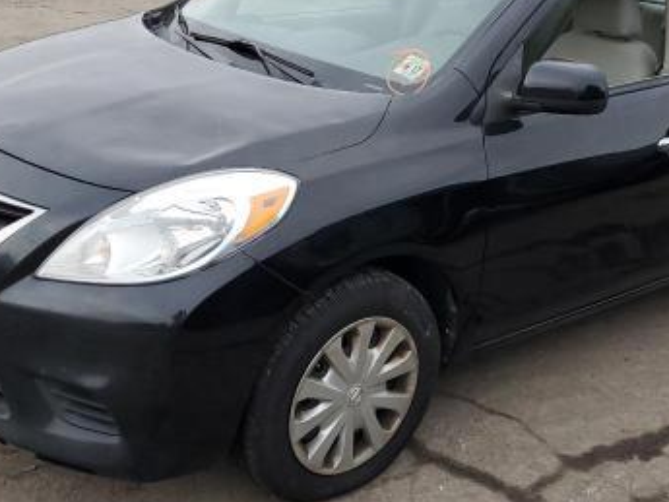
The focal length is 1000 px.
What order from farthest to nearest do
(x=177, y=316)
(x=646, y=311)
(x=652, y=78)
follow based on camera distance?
(x=646, y=311), (x=652, y=78), (x=177, y=316)

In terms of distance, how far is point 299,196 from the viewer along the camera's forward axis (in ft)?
8.95

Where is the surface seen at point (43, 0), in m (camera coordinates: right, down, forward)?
(-3.26, -2.81, 11.27)

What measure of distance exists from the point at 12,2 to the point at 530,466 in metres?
9.21

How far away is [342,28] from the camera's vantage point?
3.58 m

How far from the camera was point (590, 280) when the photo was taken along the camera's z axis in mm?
3663

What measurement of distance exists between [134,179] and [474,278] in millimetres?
1141

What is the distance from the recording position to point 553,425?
11.9 feet

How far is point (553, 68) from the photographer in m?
3.10

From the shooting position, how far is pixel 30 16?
10193mm

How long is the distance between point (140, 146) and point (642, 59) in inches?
81.2

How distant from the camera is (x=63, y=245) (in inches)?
103

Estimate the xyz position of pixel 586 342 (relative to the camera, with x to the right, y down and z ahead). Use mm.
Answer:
(1083, 390, 4291)

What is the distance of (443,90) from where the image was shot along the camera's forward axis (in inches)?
123

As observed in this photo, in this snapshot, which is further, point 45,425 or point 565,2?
point 565,2

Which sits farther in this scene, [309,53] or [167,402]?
[309,53]

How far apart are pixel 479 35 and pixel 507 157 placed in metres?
0.42

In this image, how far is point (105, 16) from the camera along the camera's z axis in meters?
10.7

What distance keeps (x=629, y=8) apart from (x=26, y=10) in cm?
813

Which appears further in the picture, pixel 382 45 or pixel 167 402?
pixel 382 45

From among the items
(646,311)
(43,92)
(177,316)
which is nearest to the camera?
(177,316)

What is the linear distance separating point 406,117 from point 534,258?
0.72 meters

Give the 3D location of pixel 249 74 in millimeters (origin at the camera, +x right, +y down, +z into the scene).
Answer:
(-281, -584, 3302)
